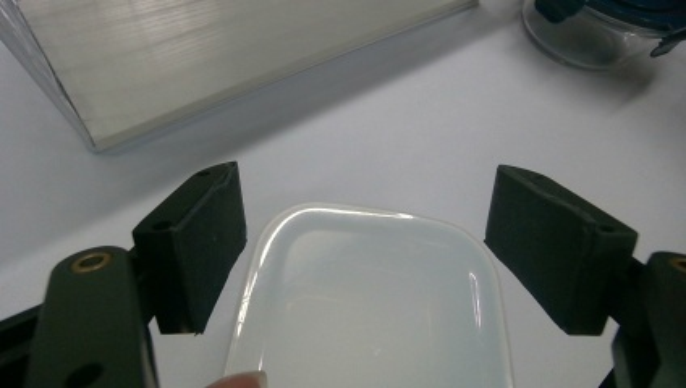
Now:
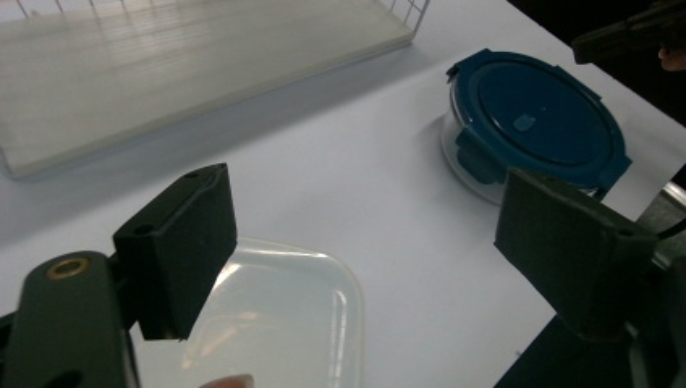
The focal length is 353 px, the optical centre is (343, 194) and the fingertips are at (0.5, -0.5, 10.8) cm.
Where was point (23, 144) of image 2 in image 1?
[103, 116]
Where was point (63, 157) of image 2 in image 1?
[142, 129]
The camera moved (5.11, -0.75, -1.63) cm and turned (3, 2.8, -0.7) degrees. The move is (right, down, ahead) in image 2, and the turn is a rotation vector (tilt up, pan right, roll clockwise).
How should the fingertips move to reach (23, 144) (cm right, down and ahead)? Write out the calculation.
Match in image 1: (103, 116)
Lens distortion: small
Without the rotation = (103, 116) rotated by (-3, -2.8, 0.7) degrees = (81, 130)
Parallax in x = 81 − 23 = 58 px
Pixels from centre = 81 − 343 = -262 px
Depth = (focal length × move right − pixels from centre × move ahead) / parallax = (353 × 5.11 − (-262) × (-1.63)) / 58 = (1803.83 − 427.06) / 58 = 1376.77 / 58 = 23.7 cm
Right of the camera ≈ -21.8 cm
Down from the camera ≈ -3.4 cm
Offset = (right, down, depth) − fingertips = (-21.8, -3.4, 23.7) − (0.5, -0.5, 10.8) = (-22.3, -2.9, 12.9) cm
Between the fingers? no
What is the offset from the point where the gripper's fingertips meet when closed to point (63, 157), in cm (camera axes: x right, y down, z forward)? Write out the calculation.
Match in image 1: (142, 129)
Lens distortion: small
Without the rotation = (142, 129) rotated by (-3, -2.8, 0.7) degrees = (121, 144)
Parallax in x = 121 − 63 = 58 px
Pixels from centre = 121 − 343 = -222 px
Depth = (focal length × move right − pixels from centre × move ahead) / parallax = (353 × 5.11 − (-222) × (-1.63)) / 58 = (1803.83 − 361.86) / 58 = 1441.97 / 58 = 24.9 cm
Right of the camera ≈ -20.0 cm
Down from the camera ≈ -2.6 cm
Offset = (right, down, depth) − fingertips = (-20.0, -2.6, 24.9) − (0.5, -0.5, 10.8) = (-20.5, -2.1, 14.1) cm
Between the fingers? no
